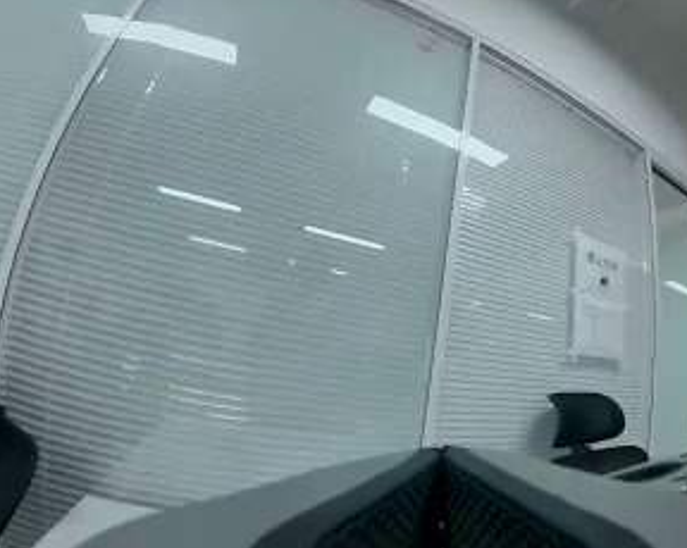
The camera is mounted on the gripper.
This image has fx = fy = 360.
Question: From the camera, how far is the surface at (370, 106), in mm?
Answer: 1036 mm from the camera.

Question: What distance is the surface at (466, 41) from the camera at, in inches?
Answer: It's 46.9 in away.

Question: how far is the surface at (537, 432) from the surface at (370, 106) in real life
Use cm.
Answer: Around 115.3 cm, point to point.

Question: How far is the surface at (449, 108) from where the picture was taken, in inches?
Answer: Depth: 43.6 in.

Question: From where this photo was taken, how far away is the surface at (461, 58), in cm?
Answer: Depth: 117.0 cm.

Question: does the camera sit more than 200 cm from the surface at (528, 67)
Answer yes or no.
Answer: No

